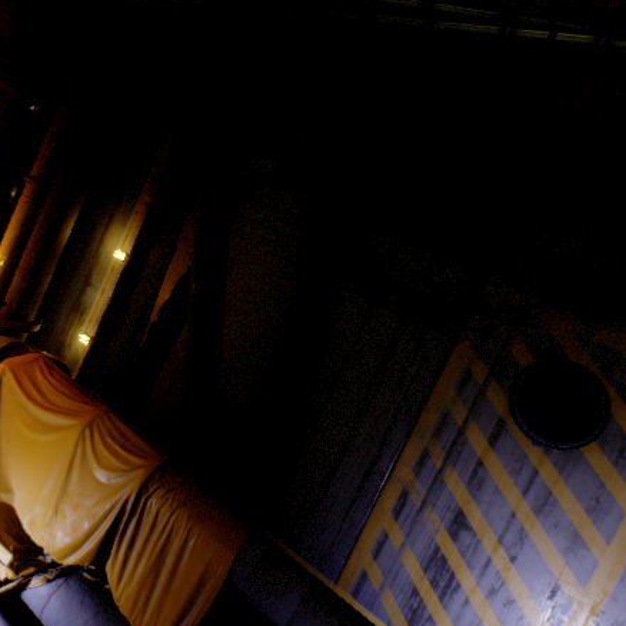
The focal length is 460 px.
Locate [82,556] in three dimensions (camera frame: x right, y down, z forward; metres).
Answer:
(-2.42, 2.56, 4.82)

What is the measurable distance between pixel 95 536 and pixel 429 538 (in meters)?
3.45

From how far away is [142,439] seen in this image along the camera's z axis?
4.95 meters

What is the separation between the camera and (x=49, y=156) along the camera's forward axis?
5.28 metres

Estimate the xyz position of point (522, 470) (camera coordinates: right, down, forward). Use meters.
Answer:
(2.00, 1.51, 4.42)

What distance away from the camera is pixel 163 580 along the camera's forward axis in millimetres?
4434

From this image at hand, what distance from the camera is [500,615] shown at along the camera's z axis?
14.4 ft

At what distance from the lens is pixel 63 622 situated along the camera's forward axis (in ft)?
15.8

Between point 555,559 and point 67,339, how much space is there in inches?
269

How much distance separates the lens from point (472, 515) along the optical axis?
456 centimetres

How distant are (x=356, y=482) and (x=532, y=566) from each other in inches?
70.5

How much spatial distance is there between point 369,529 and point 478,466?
1.35 m

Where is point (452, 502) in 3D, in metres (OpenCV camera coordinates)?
(1.40, 1.90, 4.64)

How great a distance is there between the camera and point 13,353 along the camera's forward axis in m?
5.69

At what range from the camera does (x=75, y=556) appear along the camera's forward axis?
488 centimetres

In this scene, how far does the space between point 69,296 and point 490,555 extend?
662 cm

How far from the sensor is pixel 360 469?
16.5ft

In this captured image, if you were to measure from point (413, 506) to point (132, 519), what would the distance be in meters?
2.87
